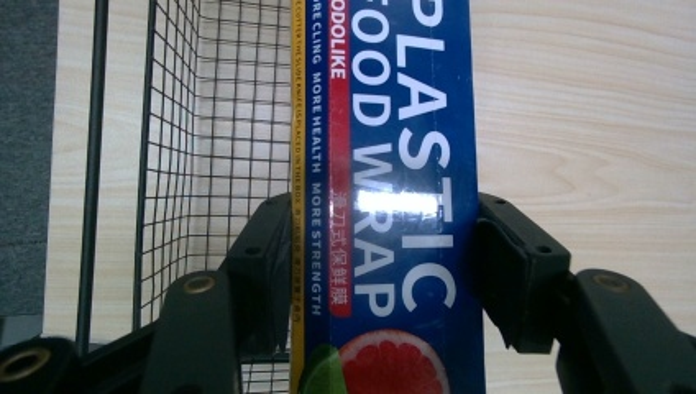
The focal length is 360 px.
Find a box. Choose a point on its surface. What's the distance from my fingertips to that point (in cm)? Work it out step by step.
Where the fingertips would meet: pixel (378, 220), depth ≈ 11.4 cm
Box: pixel (388, 339), depth ≈ 8.1 cm
Ahead = object depth − fingertip depth = 8.1 − 11.4 = -3.3 cm
Right of the fingertips ≈ 0.0 cm
Down from the fingertips ≈ 2.5 cm
Distance = √(ahead² + right² + down²) = √((-3.3)² + 0.0² + 2.5²) = 4.1 cm
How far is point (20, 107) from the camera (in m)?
0.811
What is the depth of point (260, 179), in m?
0.244
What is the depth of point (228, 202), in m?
0.242
